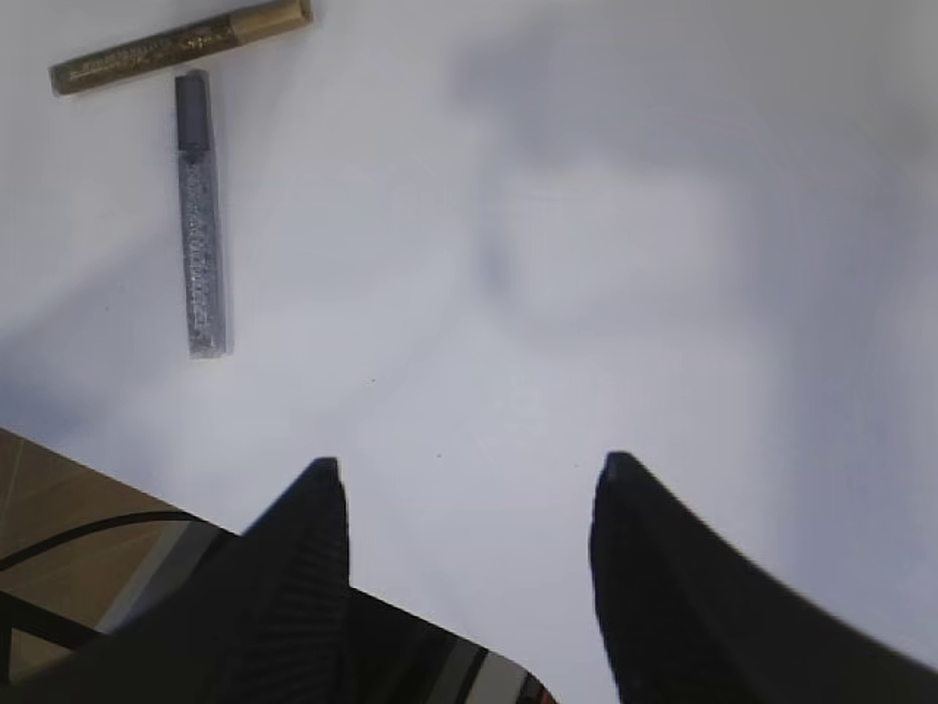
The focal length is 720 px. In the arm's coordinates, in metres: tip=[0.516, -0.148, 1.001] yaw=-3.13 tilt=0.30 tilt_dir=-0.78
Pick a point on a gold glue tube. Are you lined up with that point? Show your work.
Gold glue tube: pixel (200, 40)
Spot straight below the gripper: (555, 283)
Offset right in the image ≈ -0.163 m
Offset up in the image ≈ 0.106 m
Image right, in the arm's axes = (cos(yaw), sin(yaw)) = (cos(-3.13), sin(-3.13)) = (-1.000, -0.012)
Image up, in the arm's axes = (-sin(yaw), cos(yaw)) = (0.012, -1.000)
Move = offset right * image right + offset up * image up = -0.163 * (-1.000, -0.012) + 0.106 * (0.012, -1.000) = (0.164, -0.104) m
Goal = tip + move = (0.516, -0.148) + (0.164, -0.104) = (0.680, -0.252) m
Length of the move = sqrt(0.164^2 + (-0.104)^2) = 0.194 m
Lined up (within 0.02 m)? 0.194 >= 0.02, so no
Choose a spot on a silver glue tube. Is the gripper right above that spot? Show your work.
Silver glue tube: pixel (194, 125)
Spot straight below the gripper: (555, 283)
Offset right in the image ≈ -0.167 m
Offset up in the image ≈ 0.069 m
Image right, in the arm's axes = (cos(yaw), sin(yaw)) = (cos(-3.13), sin(-3.13)) = (-1.000, -0.012)
Image up, in the arm's axes = (-sin(yaw), cos(yaw)) = (0.012, -1.000)
Move = offset right * image right + offset up * image up = -0.167 * (-1.000, -0.012) + 0.069 * (0.012, -1.000) = (0.168, -0.067) m
Goal = tip + move = (0.516, -0.148) + (0.168, -0.067) = (0.684, -0.215) m
Length of the move = sqrt(0.168^2 + (-0.067)^2) = 0.181 m
Lined up (within 0.02 m)? 0.181 >= 0.02, so no
